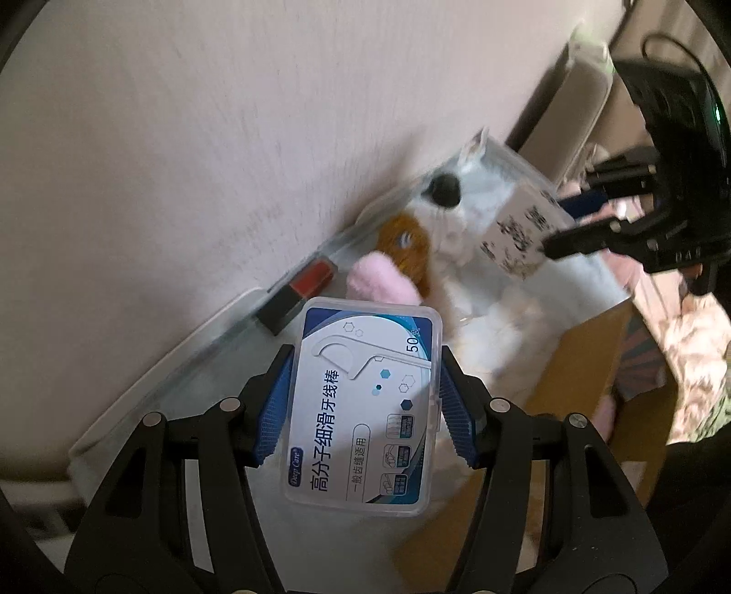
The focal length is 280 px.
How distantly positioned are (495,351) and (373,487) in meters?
0.229

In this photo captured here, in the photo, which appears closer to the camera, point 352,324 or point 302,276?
point 352,324

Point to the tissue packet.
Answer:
[521,233]

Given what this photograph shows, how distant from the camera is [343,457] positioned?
0.270 feet

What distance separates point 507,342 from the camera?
273mm

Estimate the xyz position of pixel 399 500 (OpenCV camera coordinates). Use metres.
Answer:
(0.011, 0.071, 0.077)

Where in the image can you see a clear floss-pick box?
(365, 411)

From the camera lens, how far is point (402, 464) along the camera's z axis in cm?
8.3

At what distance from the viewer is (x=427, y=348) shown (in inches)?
4.04

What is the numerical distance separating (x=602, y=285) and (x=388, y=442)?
0.483 meters

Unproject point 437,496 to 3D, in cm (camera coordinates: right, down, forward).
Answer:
(6.2, 17.8, 19.3)

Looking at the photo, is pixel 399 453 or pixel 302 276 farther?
pixel 302 276

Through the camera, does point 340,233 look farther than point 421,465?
Yes

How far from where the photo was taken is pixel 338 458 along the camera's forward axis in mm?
82

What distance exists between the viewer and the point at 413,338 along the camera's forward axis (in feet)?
0.347

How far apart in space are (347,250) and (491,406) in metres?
0.217

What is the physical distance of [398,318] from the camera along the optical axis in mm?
111

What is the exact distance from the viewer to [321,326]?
0.357ft

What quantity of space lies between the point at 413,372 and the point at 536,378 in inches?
9.71
